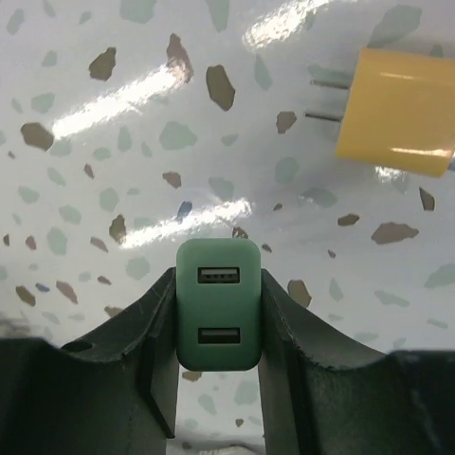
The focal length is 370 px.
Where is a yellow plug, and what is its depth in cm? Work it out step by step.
Pixel: (409, 111)
Opposite edges: (381, 165), (404, 53)
Apparent span = √((404 - 381)² + (165 - 53)²) = 114 px
Actual span ≈ 3.9 cm
Distance = focal length × actual span / apparent span = 370 × 3.9 / 114 = 12.7 cm
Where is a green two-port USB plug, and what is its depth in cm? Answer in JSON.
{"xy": [217, 303], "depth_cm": 10.8}
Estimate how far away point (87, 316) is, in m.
0.270
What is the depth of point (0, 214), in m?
0.248
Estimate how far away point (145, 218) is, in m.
0.218
